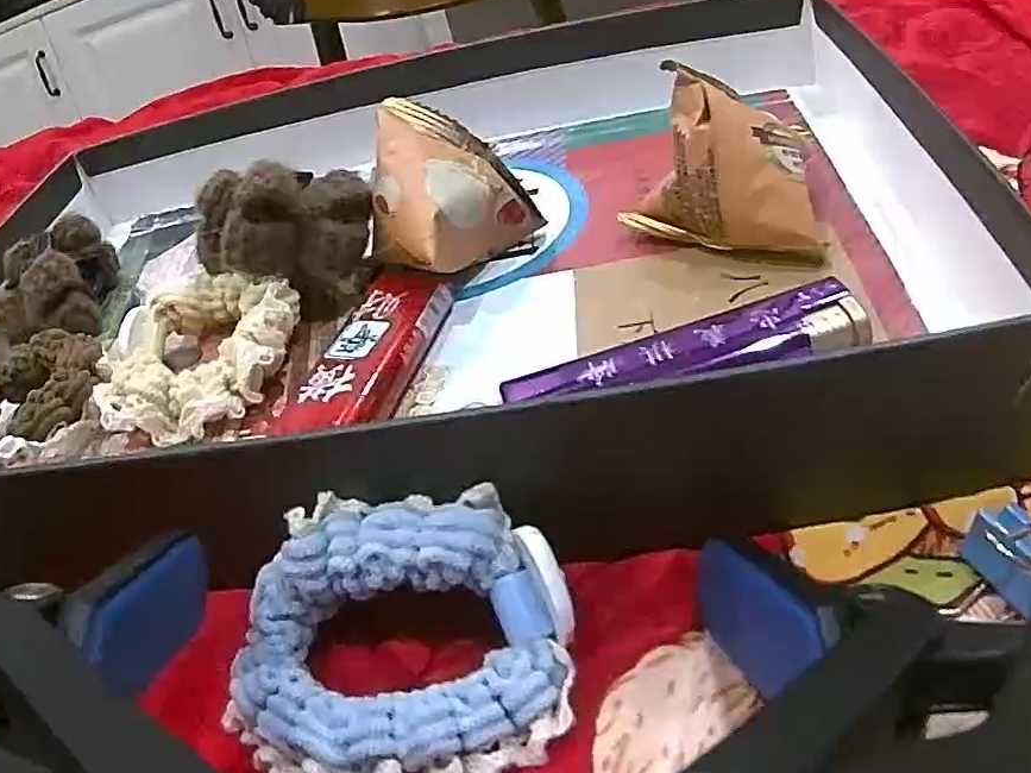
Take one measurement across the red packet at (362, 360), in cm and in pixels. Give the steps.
True span ≈ 2.3 cm
Edge pixels: (334, 339), (405, 394)
Apparent span = √((405 − 334)² + (394 − 339)²) = 90 px
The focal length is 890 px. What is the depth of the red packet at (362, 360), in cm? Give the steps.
Distance = focal length × true span ÷ apparent span = 890 × 2.3 ÷ 90 = 22.7 cm
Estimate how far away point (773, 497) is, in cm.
15.4
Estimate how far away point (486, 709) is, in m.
0.124
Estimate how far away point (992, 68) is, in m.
0.289
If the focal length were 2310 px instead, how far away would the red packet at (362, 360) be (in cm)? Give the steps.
Distance = focal length × true span ÷ apparent span = 2310 × 2.3 ÷ 90 = 59.0 cm
